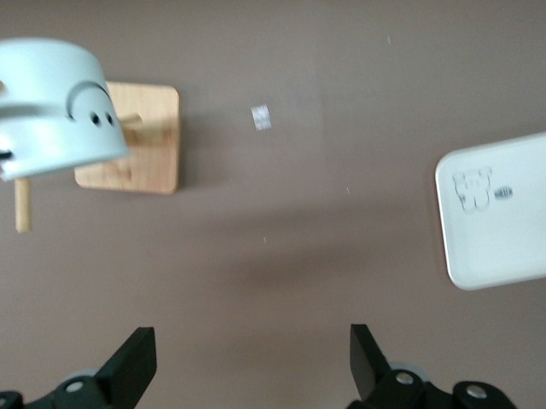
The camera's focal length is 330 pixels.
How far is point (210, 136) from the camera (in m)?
0.507
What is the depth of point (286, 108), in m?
0.496
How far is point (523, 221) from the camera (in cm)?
50.8
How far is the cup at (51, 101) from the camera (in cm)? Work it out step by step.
Physical span ≈ 9.0 cm
Edge pixels: (39, 38), (65, 167)
Span in the image = √((65 − 39)² + (167 − 38)²) = 132 px
Depth = focal length × physical span / span in the image = 330 × 9.0 / 132 = 22.5 cm
